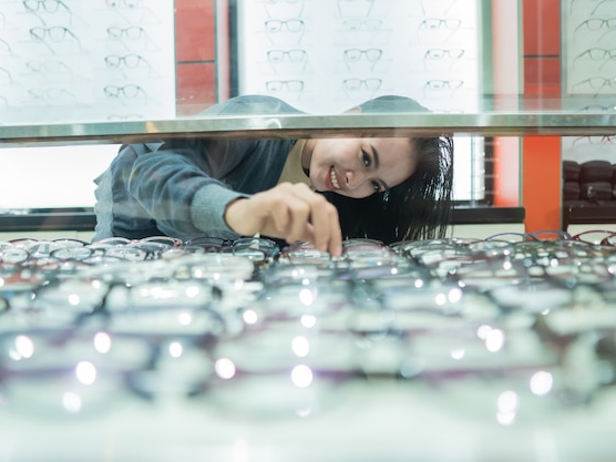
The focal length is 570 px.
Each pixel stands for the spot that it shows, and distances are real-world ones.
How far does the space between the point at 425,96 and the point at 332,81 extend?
20 cm

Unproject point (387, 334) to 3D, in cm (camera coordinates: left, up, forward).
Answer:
(-7, -9, 47)

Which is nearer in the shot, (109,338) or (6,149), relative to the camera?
(109,338)

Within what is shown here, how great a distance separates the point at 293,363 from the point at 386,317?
0.12 meters

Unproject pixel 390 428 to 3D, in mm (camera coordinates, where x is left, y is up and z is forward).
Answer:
(-53, -126, 361)

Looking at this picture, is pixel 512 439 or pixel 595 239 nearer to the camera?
pixel 512 439

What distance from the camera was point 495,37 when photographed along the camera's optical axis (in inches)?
44.7

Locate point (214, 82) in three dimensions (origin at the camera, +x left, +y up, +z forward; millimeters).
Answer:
(183, 290, 1105)

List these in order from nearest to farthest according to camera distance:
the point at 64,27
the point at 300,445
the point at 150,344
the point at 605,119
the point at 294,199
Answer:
the point at 300,445 → the point at 150,344 → the point at 294,199 → the point at 605,119 → the point at 64,27

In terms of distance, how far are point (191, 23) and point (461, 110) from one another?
55 centimetres

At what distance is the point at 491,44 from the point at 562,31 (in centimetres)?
14

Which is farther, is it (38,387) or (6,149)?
(6,149)

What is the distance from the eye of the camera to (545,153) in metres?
1.18

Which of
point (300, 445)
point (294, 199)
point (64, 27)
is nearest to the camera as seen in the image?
point (300, 445)

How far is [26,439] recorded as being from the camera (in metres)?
0.35

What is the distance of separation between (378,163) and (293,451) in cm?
69

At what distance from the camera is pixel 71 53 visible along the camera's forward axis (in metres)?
1.15

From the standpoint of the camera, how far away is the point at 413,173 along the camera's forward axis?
40.5 inches

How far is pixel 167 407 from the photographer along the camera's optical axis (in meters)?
0.37

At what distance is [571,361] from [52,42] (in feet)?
3.70

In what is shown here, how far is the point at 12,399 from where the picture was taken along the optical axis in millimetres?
386

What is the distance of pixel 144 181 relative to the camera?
0.95m

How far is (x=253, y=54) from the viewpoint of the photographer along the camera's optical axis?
1.17 meters
